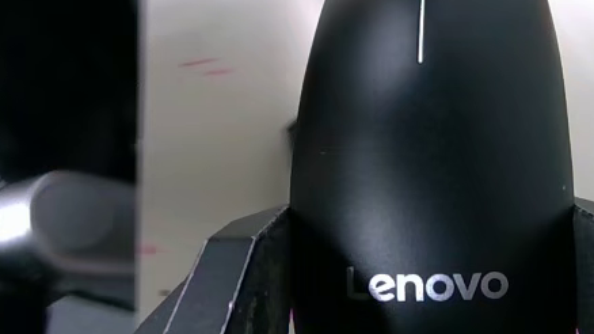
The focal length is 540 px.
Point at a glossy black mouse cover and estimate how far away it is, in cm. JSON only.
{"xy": [434, 254], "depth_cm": 8.3}
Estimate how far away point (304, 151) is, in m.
0.102
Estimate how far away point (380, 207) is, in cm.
8.7
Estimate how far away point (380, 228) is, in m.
0.086
